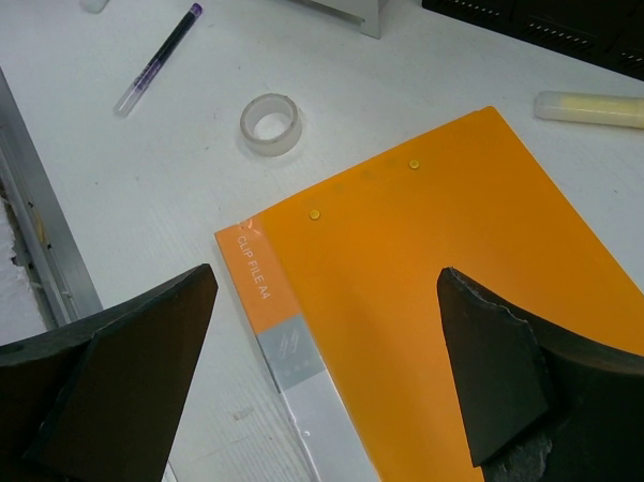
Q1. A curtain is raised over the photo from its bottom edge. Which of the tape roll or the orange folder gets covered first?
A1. the orange folder

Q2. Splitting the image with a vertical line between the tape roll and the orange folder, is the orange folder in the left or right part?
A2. right

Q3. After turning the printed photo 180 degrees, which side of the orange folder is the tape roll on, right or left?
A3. right

